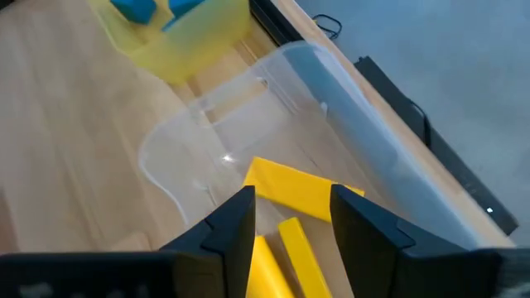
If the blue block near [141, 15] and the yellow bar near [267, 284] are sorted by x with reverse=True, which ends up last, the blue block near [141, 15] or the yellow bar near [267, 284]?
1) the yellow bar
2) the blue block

2

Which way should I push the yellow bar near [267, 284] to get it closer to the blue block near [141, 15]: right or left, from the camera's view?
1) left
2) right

1

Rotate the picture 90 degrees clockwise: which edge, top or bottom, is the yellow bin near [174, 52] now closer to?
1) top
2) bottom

1

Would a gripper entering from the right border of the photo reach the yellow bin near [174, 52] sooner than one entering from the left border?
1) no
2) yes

1

